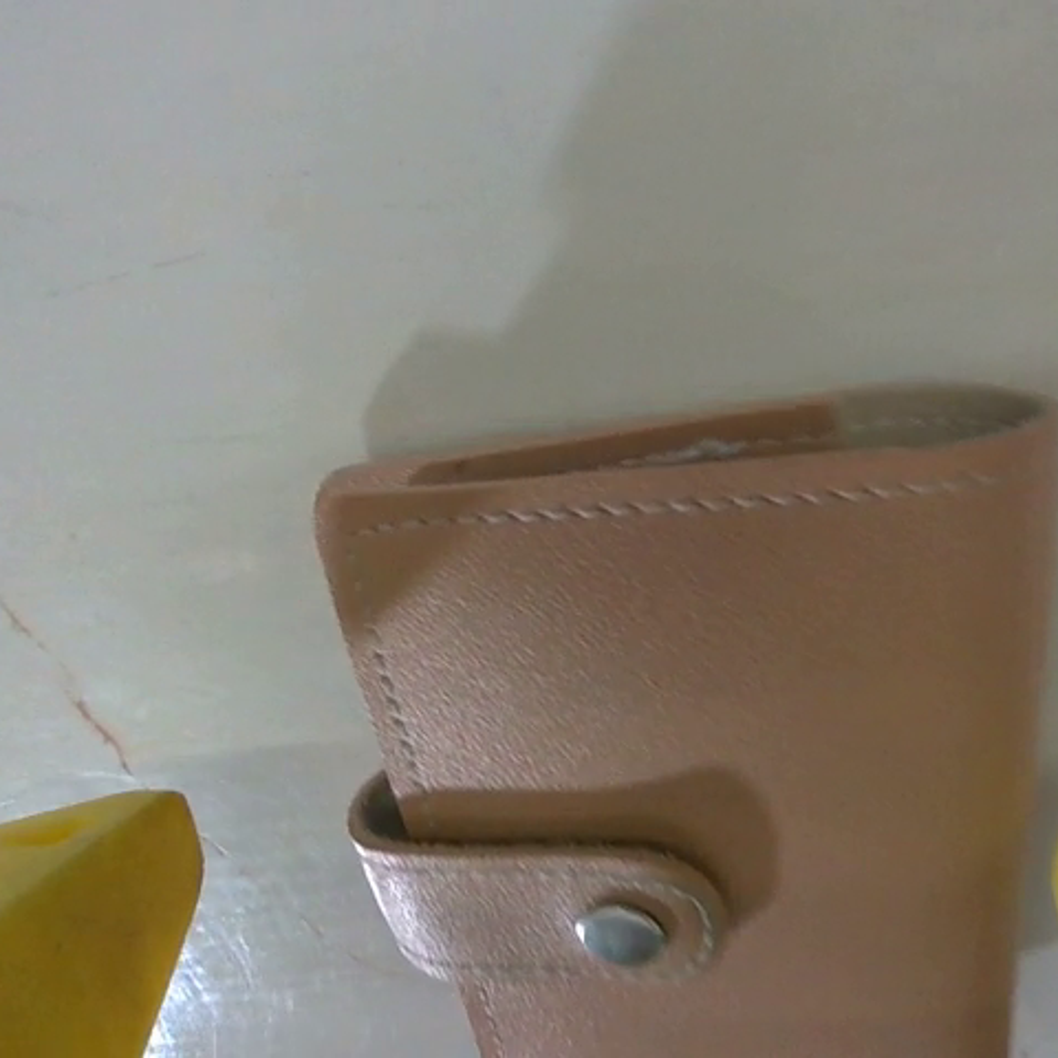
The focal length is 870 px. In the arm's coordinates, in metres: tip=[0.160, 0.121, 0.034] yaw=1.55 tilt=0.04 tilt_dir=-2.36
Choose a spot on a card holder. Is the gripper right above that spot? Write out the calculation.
Card holder: pixel (730, 706)
Spot straight below the gripper: (627, 838)
Offset right in the picture ≈ 0.010 m
Offset up in the picture ≈ 0.019 m
Picture right, in the arm's axes = (cos(yaw), sin(yaw)) = (cos(1.55), sin(1.55)) = (0.021, 1.000)
Picture up, in the arm's axes = (-sin(yaw), cos(yaw)) = (-1.000, 0.021)
Move = offset right × picture right + offset up × picture up = 0.010 × (0.021, 1.000) + 0.019 × (-1.000, 0.021) = (-0.019, 0.010) m
New position = tip + move = (0.160, 0.121) + (-0.019, 0.010) = (0.141, 0.131) m
Length of the move = √((-0.019)² + 0.010²) = 0.021 m
Lined up (within 0.02 m)? 0.021 ≥ 0.02, so no
